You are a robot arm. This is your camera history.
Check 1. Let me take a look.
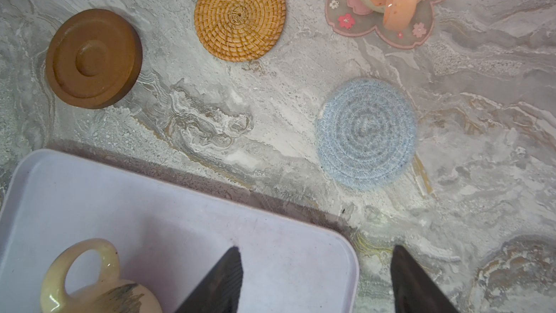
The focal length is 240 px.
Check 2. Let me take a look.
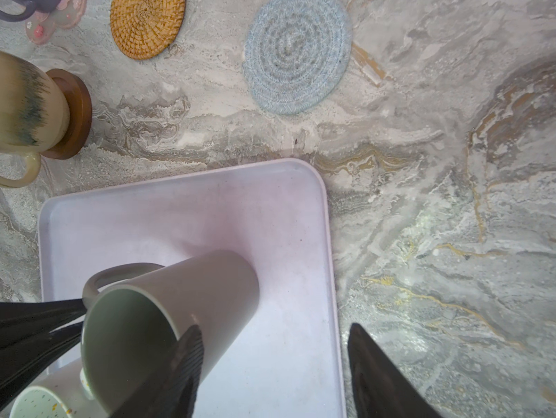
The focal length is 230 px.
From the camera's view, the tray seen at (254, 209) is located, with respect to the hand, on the left.
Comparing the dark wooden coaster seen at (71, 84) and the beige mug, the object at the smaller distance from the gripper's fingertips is the beige mug.
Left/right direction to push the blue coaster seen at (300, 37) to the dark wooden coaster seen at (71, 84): left.
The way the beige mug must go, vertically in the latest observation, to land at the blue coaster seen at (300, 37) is up.
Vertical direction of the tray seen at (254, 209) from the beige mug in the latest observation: down
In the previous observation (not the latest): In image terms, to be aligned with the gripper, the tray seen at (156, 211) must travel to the right.
